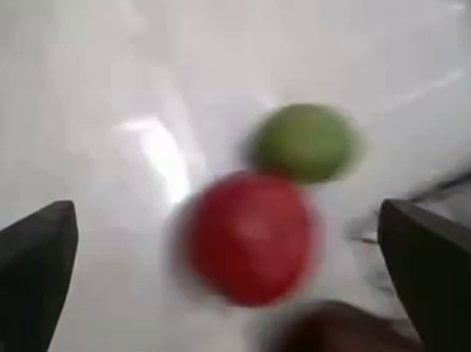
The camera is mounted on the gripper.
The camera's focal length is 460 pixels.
### Tell me whether the red round fruit at (250,238) needs to go down or up in the image to reach the green lime.
A. down B. up
B

### Going sideways, which direction moves the gripper toward the red round fruit at (250,238): right or left?
A. left B. right
B

### Would the fingertips end up short of the green lime if the gripper moved forward exactly 5 centimeters?
A. Yes B. No
A

### Can you tell me whether moving the gripper 3.3 centimeters forward would leave its fingertips short of the red round fruit at (250,238)?
A. No B. Yes
B

### what side of the gripper is the green lime on, horizontally speaking, in this image?
A. left B. right
B

